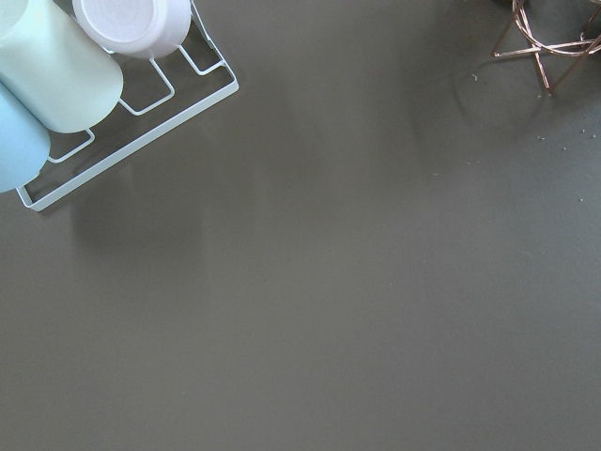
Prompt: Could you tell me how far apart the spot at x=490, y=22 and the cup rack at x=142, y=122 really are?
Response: 35.2 centimeters.

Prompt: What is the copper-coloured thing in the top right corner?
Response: It is a stand or holder made of thin metal wire, only partly in view.

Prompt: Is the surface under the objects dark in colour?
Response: Yes, the surface is dark grey.

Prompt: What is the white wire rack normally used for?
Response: It is normally used for holding cups.

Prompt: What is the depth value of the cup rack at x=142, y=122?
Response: 42.1 centimeters.

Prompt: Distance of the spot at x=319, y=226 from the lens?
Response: 39.0 centimeters.

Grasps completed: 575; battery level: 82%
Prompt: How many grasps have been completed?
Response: 575 grasps have been completed.

